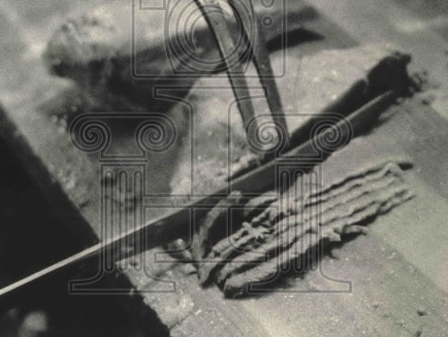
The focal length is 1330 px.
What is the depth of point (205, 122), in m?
1.082
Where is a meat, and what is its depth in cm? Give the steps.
Location: (148, 47)
Endpoints: (48, 66), (315, 16)
Size in the image = sqrt((315 - 48)^2 + (66 - 16)^2) = 272 px
Physical size: about 23.0 cm
Distance from the camera = focal length * physical size / size in the image = 1330 * 23.0 / 272 = 112.5 cm
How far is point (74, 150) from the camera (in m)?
1.113
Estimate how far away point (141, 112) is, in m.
1.110
